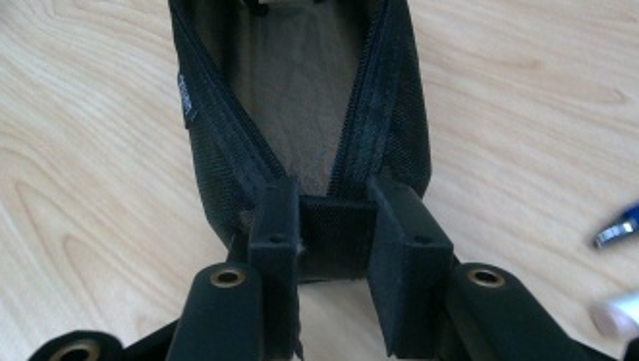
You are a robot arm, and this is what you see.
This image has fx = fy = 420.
What's the difference between how far the surface at 464,122 is and how far the surface at 452,284 is from the camera? (Unit: centimeters) -> 13.6
How much distance separates the camera from the surface at 472,10? (Unit: centimeters) -> 26.1
Check whether the surface at 441,305 lies at a greater depth than the surface at 614,14. Return a boolean. -> false
Find the distance between the pouch at pixel 307,109 and the surface at 614,14. (Unit: centimeters) -> 18.2
Tell me the distance from the viewpoint to the surface at 83,22. (Unit: centimeters) -> 28.6
I'm wondering how far the surface at 464,122 is from the surface at 506,286. (Unit: centimeters) -> 15.1
What's the distance from my viewpoint to the pouch at pixel 307,109? (Unit: centimeters) -> 22.3
